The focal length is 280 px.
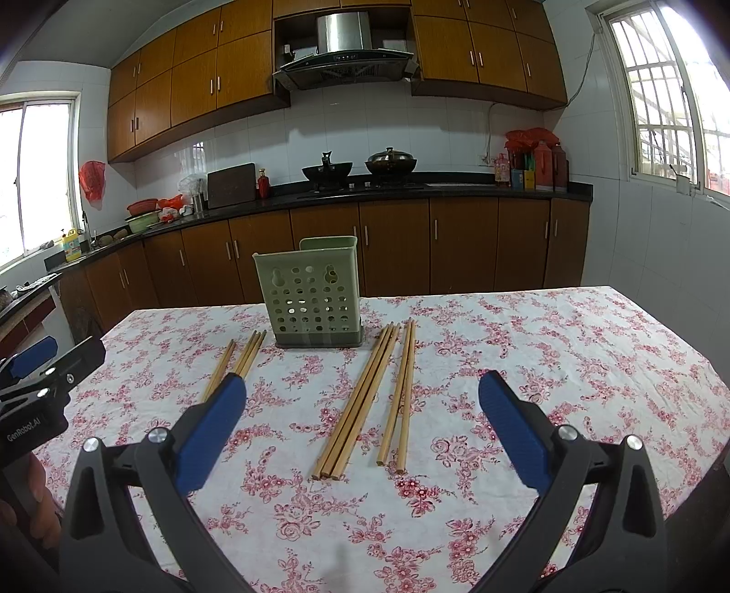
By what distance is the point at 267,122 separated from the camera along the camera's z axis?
5.579 feet

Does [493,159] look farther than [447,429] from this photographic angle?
Yes

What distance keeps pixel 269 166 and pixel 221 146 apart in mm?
478

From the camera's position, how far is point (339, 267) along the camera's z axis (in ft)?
1.111

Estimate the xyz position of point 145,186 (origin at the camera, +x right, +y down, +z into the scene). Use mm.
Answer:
(-2007, -1021, 1843)

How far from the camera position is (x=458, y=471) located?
0.643ft

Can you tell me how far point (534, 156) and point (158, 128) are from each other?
2669 mm

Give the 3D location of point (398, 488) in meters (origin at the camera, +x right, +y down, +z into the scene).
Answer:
(0.028, 0.156, 0.189)

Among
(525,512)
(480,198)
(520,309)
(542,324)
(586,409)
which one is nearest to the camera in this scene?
(525,512)

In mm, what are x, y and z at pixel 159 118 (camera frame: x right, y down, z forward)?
(-1481, -1299, 1297)

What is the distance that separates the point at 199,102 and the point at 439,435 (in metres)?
2.135

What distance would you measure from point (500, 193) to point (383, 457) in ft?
5.122

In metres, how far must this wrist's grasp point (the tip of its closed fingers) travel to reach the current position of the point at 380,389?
0.189

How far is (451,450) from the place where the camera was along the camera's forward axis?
0.218m

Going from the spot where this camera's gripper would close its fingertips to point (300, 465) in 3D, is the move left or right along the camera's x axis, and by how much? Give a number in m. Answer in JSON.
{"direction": "left", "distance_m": 0.058}

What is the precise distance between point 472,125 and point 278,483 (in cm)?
225.1

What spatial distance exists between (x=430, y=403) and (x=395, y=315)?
20.7 cm

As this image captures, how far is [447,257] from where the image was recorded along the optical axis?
1.530 m

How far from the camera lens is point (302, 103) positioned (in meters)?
1.648

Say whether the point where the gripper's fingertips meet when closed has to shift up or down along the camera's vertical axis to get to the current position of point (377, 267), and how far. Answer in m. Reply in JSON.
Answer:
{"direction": "up", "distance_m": 0.203}

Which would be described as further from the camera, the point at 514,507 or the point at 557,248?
the point at 557,248

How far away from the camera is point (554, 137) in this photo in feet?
4.784

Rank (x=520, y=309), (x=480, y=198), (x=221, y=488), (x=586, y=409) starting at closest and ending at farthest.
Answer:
1. (x=221, y=488)
2. (x=586, y=409)
3. (x=520, y=309)
4. (x=480, y=198)

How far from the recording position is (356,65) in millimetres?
1246

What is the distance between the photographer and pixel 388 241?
1.499m

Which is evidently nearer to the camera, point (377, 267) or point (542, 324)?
point (542, 324)

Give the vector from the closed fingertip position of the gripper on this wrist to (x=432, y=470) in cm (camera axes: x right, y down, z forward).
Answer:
(5.7, 11.1, 7.2)
